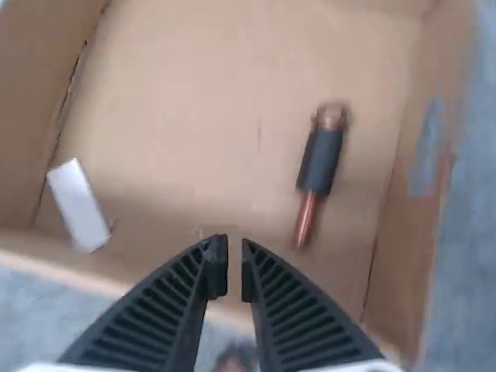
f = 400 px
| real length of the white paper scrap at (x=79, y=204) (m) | 0.05 |
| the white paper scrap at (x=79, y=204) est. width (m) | 0.02 |
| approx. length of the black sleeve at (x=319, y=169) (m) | 0.03 |
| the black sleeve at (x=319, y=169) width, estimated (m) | 0.02 |
